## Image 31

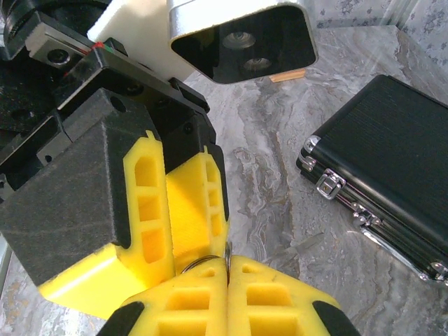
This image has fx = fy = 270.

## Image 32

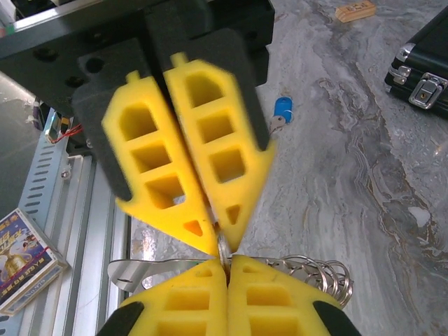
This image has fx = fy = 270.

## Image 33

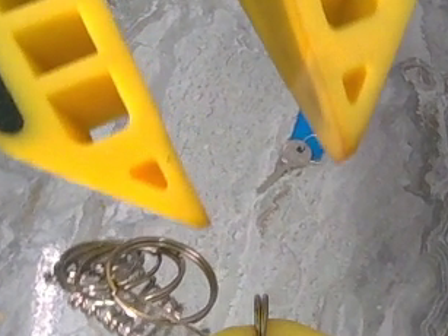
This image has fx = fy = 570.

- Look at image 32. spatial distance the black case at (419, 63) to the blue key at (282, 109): 6in
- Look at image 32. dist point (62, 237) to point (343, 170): 12in
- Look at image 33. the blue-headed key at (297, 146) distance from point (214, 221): 3in
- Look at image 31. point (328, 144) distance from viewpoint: 12in
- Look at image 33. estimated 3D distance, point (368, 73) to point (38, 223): 11in
